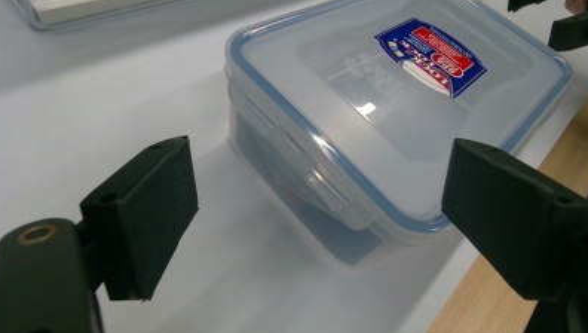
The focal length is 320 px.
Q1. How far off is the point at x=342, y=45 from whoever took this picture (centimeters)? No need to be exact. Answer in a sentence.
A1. The distance from the camera to the point at x=342, y=45 is 15 centimeters.

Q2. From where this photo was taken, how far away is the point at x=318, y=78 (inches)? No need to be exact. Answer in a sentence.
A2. The distance from the camera to the point at x=318, y=78 is 6 inches.

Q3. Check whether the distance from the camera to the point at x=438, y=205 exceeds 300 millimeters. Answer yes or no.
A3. No

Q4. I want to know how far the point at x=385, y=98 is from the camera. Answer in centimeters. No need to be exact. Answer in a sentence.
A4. The point at x=385, y=98 has a depth from the camera of 14 centimeters.

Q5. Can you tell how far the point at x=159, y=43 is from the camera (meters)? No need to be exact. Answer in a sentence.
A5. The point at x=159, y=43 is at a depth of 0.23 meters.

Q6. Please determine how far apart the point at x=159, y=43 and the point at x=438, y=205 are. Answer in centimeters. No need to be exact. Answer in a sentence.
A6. A straight line from the point at x=159, y=43 to the point at x=438, y=205 would be 21 centimeters long.

